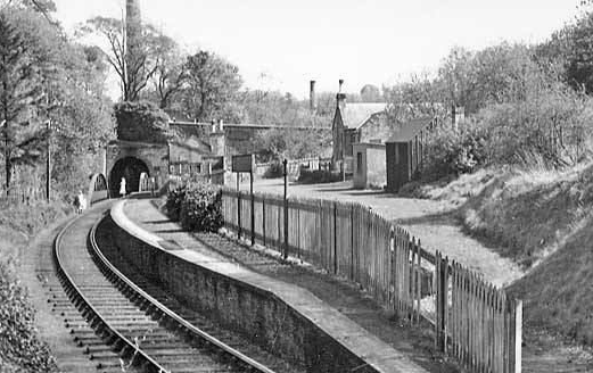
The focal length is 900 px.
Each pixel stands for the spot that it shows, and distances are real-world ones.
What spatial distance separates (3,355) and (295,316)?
4.40m

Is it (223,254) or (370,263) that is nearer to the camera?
(370,263)

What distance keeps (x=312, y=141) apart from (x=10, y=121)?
3879cm

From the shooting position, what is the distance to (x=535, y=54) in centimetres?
5434

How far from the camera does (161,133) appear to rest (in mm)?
75051

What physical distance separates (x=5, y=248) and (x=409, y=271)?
19023 millimetres

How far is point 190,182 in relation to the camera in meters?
34.8

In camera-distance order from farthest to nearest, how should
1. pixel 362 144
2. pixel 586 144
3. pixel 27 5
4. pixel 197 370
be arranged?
1. pixel 27 5
2. pixel 362 144
3. pixel 586 144
4. pixel 197 370

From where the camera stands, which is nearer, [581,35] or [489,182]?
[489,182]

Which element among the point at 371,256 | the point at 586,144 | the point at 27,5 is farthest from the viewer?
the point at 27,5

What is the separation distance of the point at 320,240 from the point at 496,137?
11.2m

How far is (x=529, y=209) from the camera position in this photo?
20167mm

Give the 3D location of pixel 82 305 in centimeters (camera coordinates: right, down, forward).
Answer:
(-484, 269, 2038)

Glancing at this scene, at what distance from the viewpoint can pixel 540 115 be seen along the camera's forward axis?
2412cm

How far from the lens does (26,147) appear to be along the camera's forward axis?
1737 inches

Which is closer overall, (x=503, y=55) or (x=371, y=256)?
(x=371, y=256)

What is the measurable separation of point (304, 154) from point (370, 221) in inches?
2426

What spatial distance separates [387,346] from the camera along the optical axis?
11.9 m

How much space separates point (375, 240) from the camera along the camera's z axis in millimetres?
15678

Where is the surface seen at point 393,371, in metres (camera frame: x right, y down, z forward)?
(1.15, 2.19, 10.67)

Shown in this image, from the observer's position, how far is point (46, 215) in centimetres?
4457

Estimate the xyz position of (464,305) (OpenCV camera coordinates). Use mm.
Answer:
(2065, 1458, 11054)

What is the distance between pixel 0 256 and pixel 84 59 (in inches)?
1421
